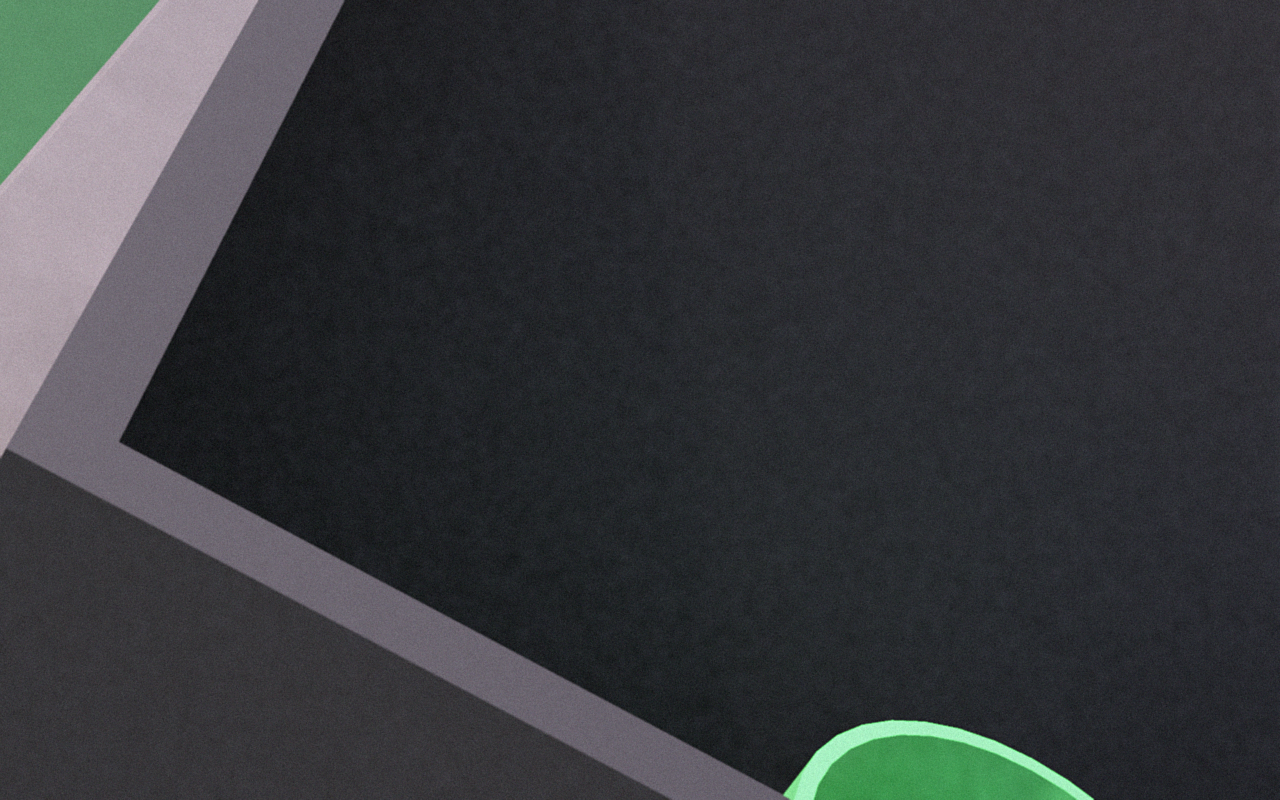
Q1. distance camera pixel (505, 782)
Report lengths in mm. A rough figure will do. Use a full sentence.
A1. Relative to the camera, pixel (505, 782) sits at a depth of 318 millimeters.

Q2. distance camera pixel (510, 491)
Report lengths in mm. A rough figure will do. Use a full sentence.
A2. Relative to the camera, pixel (510, 491) sits at a depth of 655 millimeters.

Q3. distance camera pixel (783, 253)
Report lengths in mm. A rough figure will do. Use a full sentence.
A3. Relative to the camera, pixel (783, 253) sits at a depth of 618 millimeters.

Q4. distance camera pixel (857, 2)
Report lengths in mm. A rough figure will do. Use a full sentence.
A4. Relative to the camera, pixel (857, 2) sits at a depth of 589 millimeters.

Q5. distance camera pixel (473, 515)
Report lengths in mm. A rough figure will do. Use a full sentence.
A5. Relative to the camera, pixel (473, 515) sits at a depth of 660 millimeters.

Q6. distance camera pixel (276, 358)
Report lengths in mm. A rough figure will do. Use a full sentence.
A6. Relative to the camera, pixel (276, 358) sits at a depth of 647 millimeters.

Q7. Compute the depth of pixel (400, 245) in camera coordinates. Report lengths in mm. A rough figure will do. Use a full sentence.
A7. Measured from the camera, pixel (400, 245) is 629 millimeters away.

